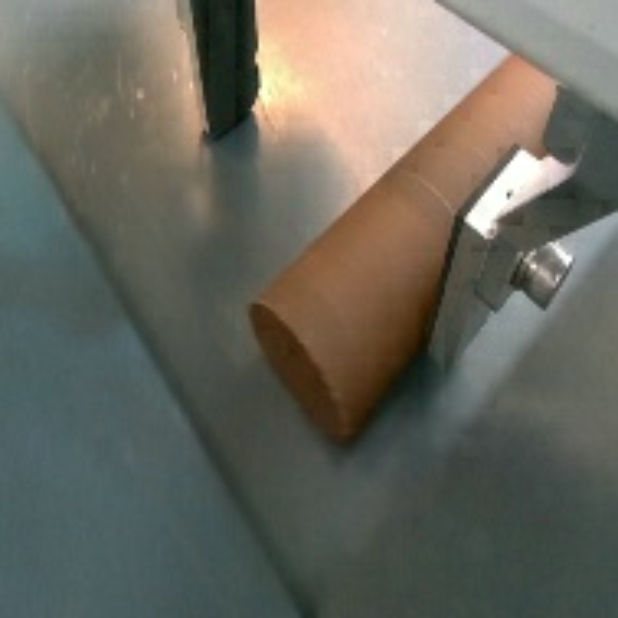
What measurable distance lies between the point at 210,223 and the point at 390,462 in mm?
74

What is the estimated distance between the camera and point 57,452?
8.8cm

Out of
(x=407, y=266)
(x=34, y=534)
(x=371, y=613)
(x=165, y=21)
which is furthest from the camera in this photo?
(x=165, y=21)

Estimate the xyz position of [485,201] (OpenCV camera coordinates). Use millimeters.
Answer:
(36, -17, 105)

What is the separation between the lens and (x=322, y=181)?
16.5 cm

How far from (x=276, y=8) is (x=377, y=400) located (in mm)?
135

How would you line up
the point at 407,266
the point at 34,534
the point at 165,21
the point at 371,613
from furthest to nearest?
the point at 165,21 > the point at 407,266 > the point at 371,613 > the point at 34,534

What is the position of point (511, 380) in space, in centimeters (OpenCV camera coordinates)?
(5.1, 1.4, 12.8)

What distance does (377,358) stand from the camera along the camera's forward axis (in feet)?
0.379

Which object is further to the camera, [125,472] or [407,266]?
[407,266]

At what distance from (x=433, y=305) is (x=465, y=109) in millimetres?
61

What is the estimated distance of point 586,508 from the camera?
90 millimetres

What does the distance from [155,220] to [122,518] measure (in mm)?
80

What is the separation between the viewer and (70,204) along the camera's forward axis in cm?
15.2

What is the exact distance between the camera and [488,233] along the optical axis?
0.334 feet

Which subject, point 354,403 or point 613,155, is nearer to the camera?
point 613,155

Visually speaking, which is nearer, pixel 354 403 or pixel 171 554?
pixel 171 554

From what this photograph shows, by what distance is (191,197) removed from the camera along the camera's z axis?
157 mm

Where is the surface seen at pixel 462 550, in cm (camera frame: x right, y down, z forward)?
(2.9, 3.4, 9.7)

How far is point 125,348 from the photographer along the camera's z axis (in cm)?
11.8

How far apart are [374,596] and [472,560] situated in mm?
20

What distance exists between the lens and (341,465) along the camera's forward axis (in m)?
0.127

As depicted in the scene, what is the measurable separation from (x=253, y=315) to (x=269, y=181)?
44 mm
